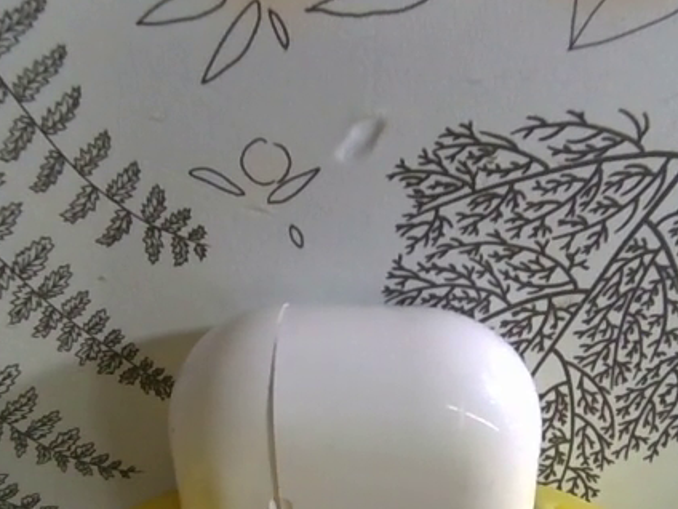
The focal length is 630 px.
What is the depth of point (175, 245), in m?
0.081
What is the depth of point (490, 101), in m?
0.072
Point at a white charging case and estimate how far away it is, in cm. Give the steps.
Location: (355, 445)
Opposite edges: (179, 493), (533, 493)
Span in pixels = 533 - 179 = 354 px
Real span ≈ 3.9 cm
Depth = focal length · real span / span in pixels = 630 · 3.9 / 354 = 6.9 cm
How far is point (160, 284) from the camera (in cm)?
8.3
